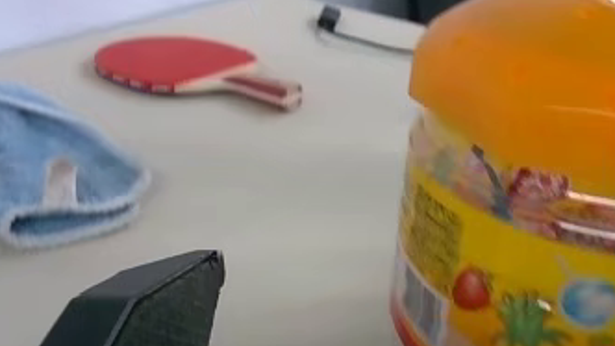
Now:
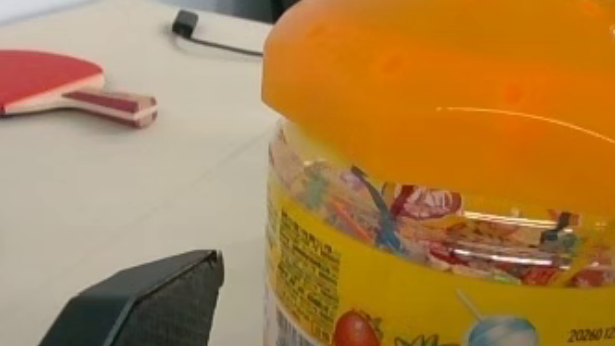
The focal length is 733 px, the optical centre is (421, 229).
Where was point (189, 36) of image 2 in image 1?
[332, 29]
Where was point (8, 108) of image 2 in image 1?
[177, 88]
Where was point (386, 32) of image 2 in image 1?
[516, 44]
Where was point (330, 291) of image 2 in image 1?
[453, 251]
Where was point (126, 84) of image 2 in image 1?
[277, 71]
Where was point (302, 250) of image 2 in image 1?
[433, 217]
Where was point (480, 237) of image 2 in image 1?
[582, 215]
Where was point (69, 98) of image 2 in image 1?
[228, 82]
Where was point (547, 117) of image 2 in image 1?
out of view
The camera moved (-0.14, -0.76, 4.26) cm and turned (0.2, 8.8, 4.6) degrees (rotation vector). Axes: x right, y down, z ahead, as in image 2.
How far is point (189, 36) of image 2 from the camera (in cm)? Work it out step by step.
In image 1: (332, 29)
Lens distortion: small
Without the rotation = (332, 29) rotated by (-0.2, -8.8, -4.6) degrees = (198, 38)
Shift in x = 198 − 189 = 9 px, too small to triangulate
Depth by eye ≈ 78.3 cm
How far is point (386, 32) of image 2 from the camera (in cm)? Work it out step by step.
In image 1: (516, 44)
Lens distortion: small
Without the rotation = (516, 44) rotated by (-0.2, -8.8, -4.6) degrees = (388, 45)
Shift in y = 45 − 32 = 13 px
Pixels from centre = 45 − 229 = -184 px
Depth = (focal length × move down − pixels from centre × move ahead) ÷ shift = (733 × (-0.76) − (-184) × 4.26) ÷ 13 = (-557.08 − (-783.84)) ÷ 13 = 226.76 ÷ 13 = 17.4 cm
